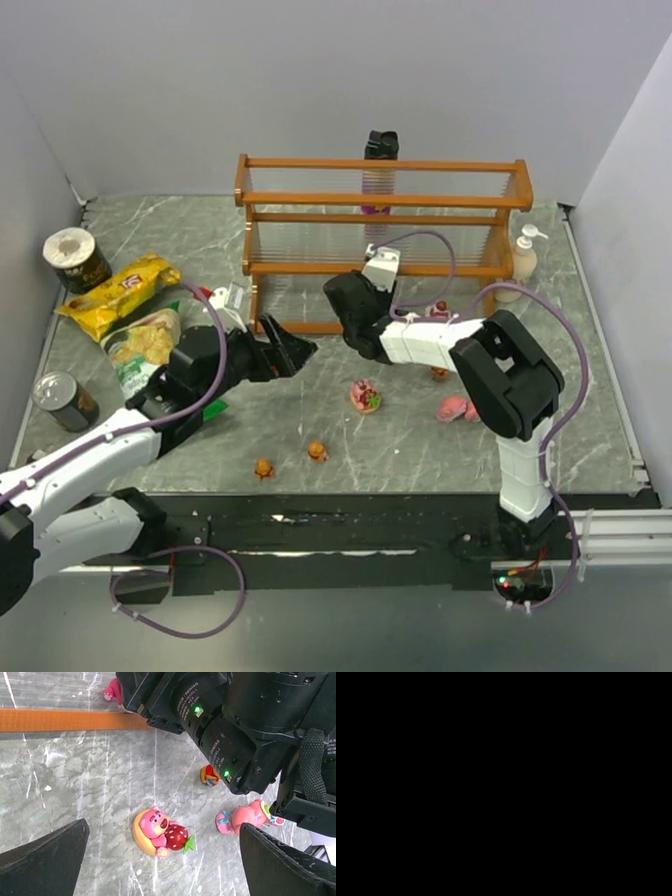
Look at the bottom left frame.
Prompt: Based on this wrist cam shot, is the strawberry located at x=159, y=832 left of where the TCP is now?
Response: Yes.

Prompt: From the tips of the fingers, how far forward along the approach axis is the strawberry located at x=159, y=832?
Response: 8.7 cm ahead.

